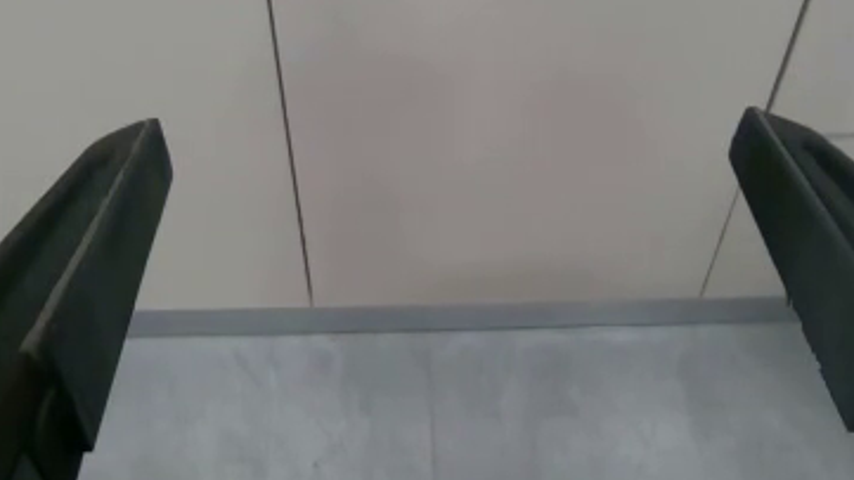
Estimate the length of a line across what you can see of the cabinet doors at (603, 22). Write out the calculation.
Physical size ~ 38.4 cm
Edge pixels: (277, 22), (791, 22)
Apparent size = 791 - 277 = 514 px
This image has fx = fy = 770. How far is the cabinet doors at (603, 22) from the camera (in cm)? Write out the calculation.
Distance from the camera = focal length * physical size / apparent size = 770 * 38.4 / 514 = 57.5 cm
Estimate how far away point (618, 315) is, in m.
0.853
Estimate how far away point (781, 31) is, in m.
0.580
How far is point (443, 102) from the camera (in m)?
0.614
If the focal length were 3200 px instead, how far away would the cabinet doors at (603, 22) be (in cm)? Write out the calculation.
Distance from the camera = focal length * physical size / apparent size = 3200 * 38.4 / 514 = 239.1 cm
